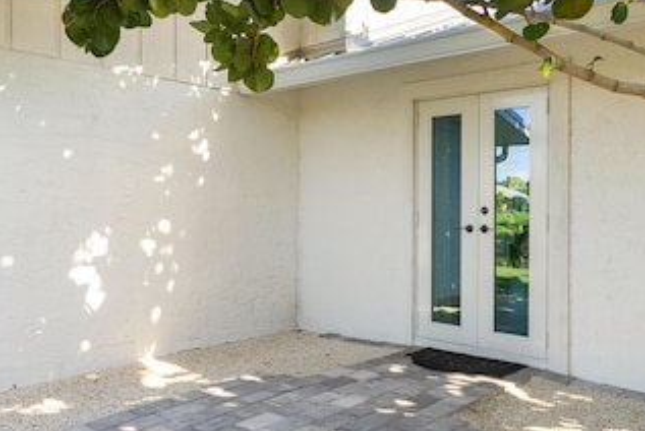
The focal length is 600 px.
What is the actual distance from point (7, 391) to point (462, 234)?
15.0ft

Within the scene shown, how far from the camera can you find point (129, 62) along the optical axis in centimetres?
643

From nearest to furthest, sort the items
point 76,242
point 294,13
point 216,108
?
1. point 294,13
2. point 76,242
3. point 216,108

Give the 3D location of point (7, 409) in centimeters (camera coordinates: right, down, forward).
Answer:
(-253, 157, 506)

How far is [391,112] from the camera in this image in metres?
7.00

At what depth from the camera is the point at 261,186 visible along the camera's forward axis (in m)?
7.64

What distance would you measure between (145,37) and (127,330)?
308cm

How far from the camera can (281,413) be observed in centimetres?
473

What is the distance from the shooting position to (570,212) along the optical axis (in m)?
5.48

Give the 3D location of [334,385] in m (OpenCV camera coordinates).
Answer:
(0.12, 1.54, 5.44)

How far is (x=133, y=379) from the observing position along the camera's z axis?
19.3 feet

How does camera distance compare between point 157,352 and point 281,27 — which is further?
point 281,27

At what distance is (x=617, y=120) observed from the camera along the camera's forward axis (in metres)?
5.18

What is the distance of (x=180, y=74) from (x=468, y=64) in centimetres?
318

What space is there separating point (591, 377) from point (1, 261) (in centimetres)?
541

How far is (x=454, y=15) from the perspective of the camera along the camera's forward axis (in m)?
7.73

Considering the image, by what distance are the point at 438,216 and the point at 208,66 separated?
10.4ft

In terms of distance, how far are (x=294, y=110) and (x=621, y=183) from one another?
4.26m

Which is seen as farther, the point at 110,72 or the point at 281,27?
the point at 281,27

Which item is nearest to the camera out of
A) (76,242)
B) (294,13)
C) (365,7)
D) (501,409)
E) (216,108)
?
(294,13)

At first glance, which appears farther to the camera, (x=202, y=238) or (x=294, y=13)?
(x=202, y=238)

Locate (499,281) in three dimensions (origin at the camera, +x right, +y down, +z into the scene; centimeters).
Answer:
(185, 69, 609)

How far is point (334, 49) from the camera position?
26.5 feet
